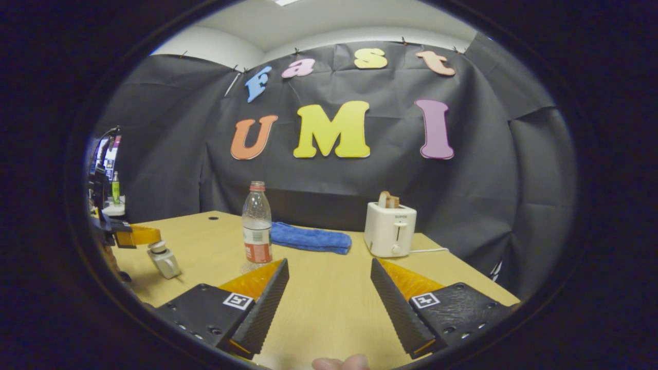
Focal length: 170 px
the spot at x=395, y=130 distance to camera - 61.0cm
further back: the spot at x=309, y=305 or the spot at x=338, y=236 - the spot at x=338, y=236
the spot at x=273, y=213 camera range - 78.2cm
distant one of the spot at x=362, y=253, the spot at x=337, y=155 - the spot at x=337, y=155
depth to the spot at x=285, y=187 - 75.3cm
